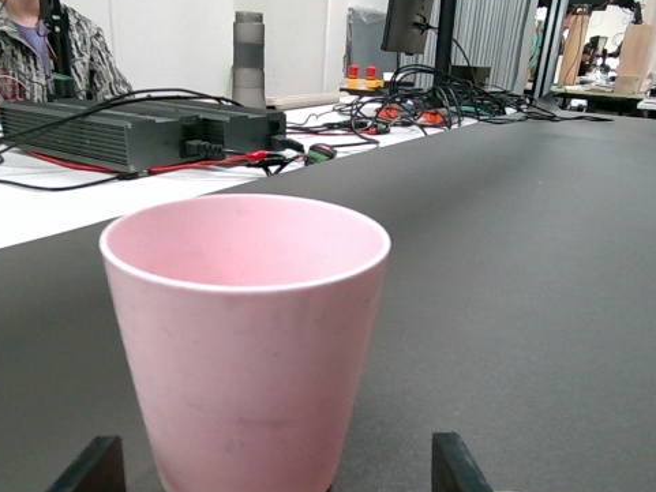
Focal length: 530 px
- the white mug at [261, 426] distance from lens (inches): not in view
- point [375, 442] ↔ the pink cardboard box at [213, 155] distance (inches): not in the image
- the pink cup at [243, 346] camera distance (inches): 4.5
